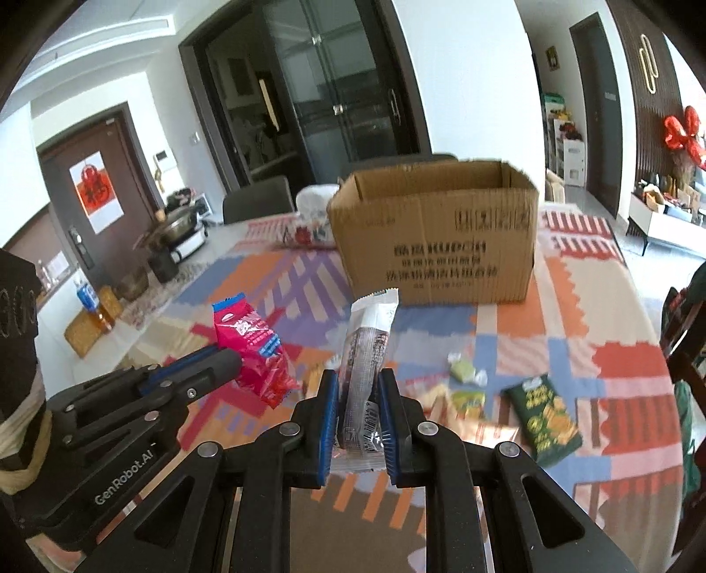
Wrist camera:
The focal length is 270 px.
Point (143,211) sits 177 cm from the camera.
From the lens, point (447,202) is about 24 cm away.
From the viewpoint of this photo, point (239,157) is 179 cm away.
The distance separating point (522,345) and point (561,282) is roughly 14 cm.
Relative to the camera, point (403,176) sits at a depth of 37 cm.
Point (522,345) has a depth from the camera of 26 cm.
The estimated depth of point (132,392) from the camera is 10 cm.
